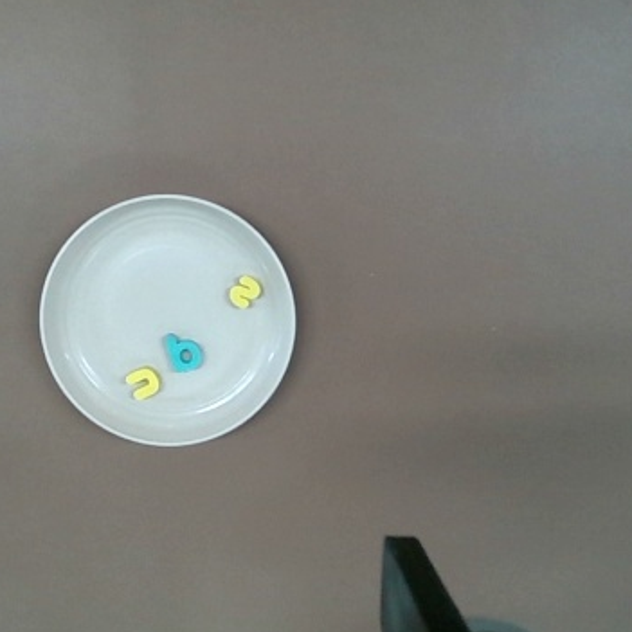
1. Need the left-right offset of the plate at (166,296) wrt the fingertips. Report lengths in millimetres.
36 millimetres to the left.
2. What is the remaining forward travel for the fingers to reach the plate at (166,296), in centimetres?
39.7 centimetres.
